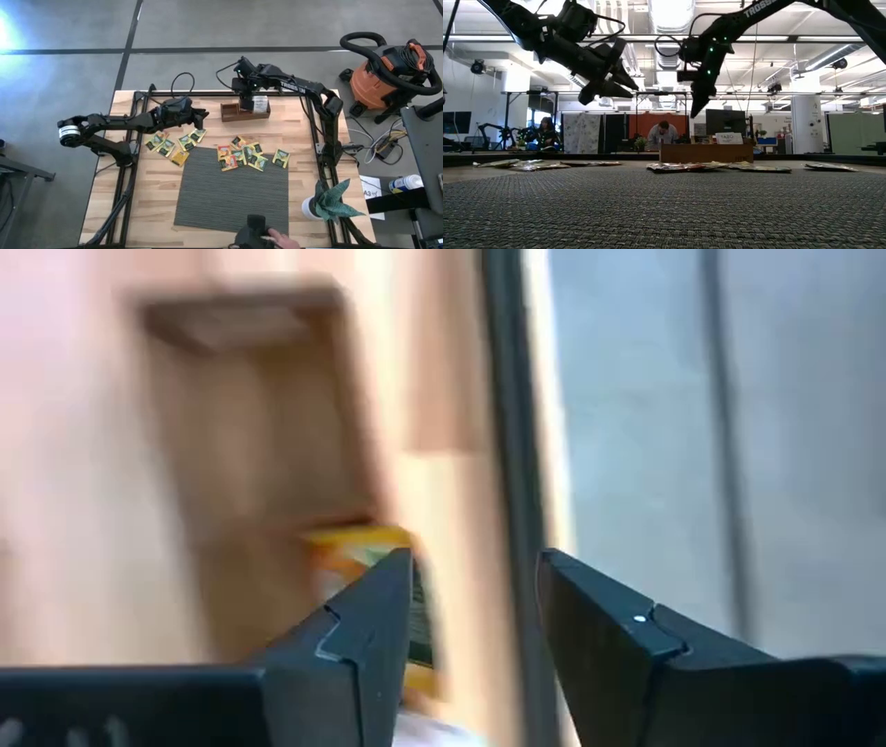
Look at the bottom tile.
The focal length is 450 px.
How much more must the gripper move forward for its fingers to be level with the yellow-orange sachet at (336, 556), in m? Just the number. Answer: 0.075
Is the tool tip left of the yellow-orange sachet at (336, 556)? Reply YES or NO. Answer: NO
